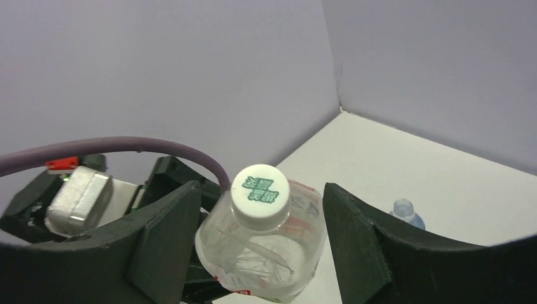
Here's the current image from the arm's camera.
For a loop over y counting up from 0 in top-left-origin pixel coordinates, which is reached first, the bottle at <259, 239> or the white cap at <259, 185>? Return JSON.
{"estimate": "the white cap"}
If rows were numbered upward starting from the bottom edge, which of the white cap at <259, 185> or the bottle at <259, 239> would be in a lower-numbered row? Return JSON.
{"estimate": "the bottle"}
